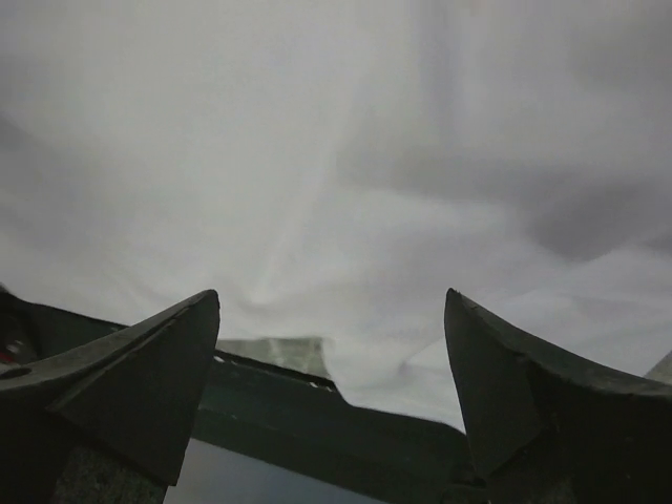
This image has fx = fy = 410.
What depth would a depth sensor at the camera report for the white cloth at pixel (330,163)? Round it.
Approx. 20 centimetres
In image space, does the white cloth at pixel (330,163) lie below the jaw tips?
No
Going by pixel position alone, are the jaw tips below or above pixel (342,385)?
Above
